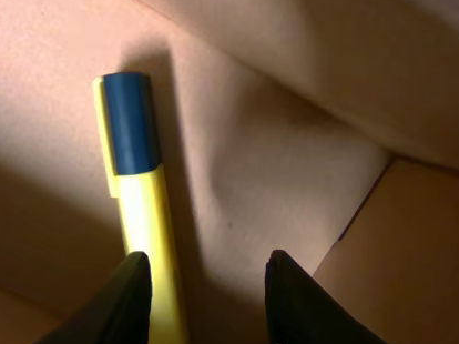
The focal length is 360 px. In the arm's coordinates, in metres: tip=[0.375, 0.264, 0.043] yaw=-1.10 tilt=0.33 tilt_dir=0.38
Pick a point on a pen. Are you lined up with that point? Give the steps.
Pen: at (122, 89)
Spot straight below the gripper: (202, 219)
Gap right in the image ~ -0.029 m
Gap up in the image ~ 0.052 m
Image right, in the arm's axes = (cos(yaw), sin(yaw)) = (cos(-1.10), sin(-1.10)) = (0.454, -0.891)
Image up, in the arm's axes = (-sin(yaw), cos(yaw)) = (0.891, 0.454)
Move = gap right * image right + gap up * image up = -0.029 * (0.454, -0.891) + 0.052 * (0.891, 0.454) = (0.033, 0.049) m
Goal = tip + move = (0.375, 0.264) + (0.033, 0.049) = (0.408, 0.313) m
Length of the move = sqrt(0.033**2 + 0.049**2) = 0.059 m
Lined up (within 0.02 m)? 0.059 >= 0.02, so no
